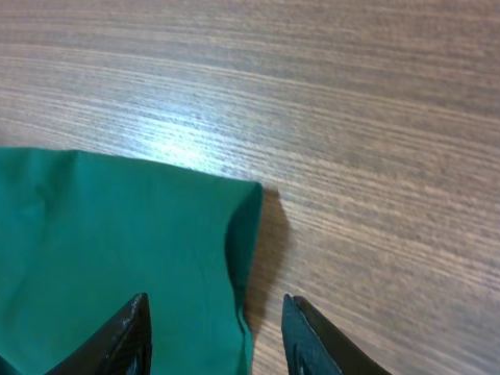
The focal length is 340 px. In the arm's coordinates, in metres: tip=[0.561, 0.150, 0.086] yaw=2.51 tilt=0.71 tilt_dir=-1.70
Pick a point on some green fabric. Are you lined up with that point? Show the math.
Green fabric: pixel (42, 232)
Spot straight below the gripper: (292, 281)
Error right in the picture ≈ -0.178 m
Error up in the picture ≈ 0.027 m
Picture right, in the arm's axes = (cos(yaw), sin(yaw)) = (cos(2.51), sin(2.51)) = (-0.807, 0.590)
Picture up, in the arm's axes = (-sin(yaw), cos(yaw)) = (-0.590, -0.807)
Move = error right × picture right + error up × picture up = -0.178 × (-0.807, 0.590) + 0.027 × (-0.590, -0.807) = (0.128, -0.127) m
Goal = tip + move = (0.561, 0.150) + (0.128, -0.127) = (0.689, 0.023) m
Length of the move = √(0.128² + (-0.127)²) = 0.180 m
Lined up (within 0.02 m)? 0.180 ≥ 0.02, so no
